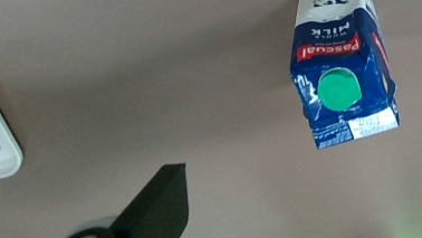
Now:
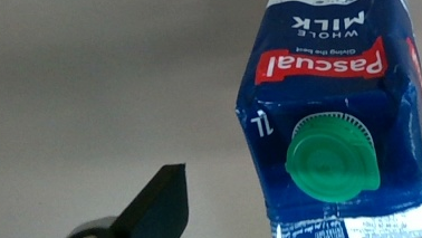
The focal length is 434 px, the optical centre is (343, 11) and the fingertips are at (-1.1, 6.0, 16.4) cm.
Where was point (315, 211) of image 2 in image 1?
[334, 120]
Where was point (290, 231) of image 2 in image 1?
[323, 134]
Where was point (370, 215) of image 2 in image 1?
[360, 116]
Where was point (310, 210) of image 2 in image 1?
[332, 120]
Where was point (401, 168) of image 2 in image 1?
[372, 90]
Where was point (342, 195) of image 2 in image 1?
[345, 105]
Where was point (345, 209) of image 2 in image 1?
[348, 114]
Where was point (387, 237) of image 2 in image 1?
[372, 131]
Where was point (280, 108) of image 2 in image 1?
[311, 71]
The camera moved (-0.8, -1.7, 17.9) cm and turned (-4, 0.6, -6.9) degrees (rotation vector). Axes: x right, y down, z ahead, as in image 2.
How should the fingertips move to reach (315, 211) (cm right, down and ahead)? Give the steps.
Match in image 1: (334, 120)
Lens distortion: small
With the camera's turn undone = (334, 120) rotated by (4, -0.6, 6.9) degrees = (319, 86)
Shift in y = 86 - 211 = -125 px
Pixels from centre = 86 - 11 = 75 px
Depth = (focal length × move down - pixels from centre × move ahead) / shift = (434 × (-1.7) - 75 × 17.9) / (-125) = (-737.8 - 1342.5) / (-125) = -2080.3 / (-125) = 16.6 cm
Right of the camera = (x - centre x) × depth / focal length = (315 - 343) × 16.6 / 434 = -1.1 cm
Down from the camera = (y - centre y) × depth / focal length = (211 - 11) × 16.6 / 434 = 7.6 cm
Offset = (right, down, depth) - fingertips = (-1.1, 7.6, 16.6) - (-1.1, 6.0, 16.4) = (0.0, 1.6, 0.2) cm
Would closing now pinch that exact spot? maybe
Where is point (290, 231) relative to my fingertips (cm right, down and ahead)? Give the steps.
Match in image 1: (323, 134)
Lens distortion: small
With the camera's turn undone = (323, 134) rotated by (4, -0.6, 6.9) degrees = (306, 99)
Shift in y = 99 - 231 = -132 px
Pixels from centre = 99 - 11 = 88 px
Depth = (focal length × move down - pixels from centre × move ahead) / shift = (434 × (-1.7) - 88 × 17.9) / (-132) = (-737.8 - 1575.2) / (-132) = -2313 / (-132) = 17.5 cm
Right of the camera = (x - centre x) × depth / focal length = (290 - 343) × 17.5 / 434 = -2.1 cm
Down from the camera = (y - centre y) × depth / focal length = (231 - 11) × 17.5 / 434 = 8.9 cm
Offset = (right, down, depth) - fingertips = (-2.1, 8.9, 17.5) - (-1.1, 6.0, 16.4) = (-1.0, 2.9, 1.1) cm
Would closing now pinch that exact spot? no
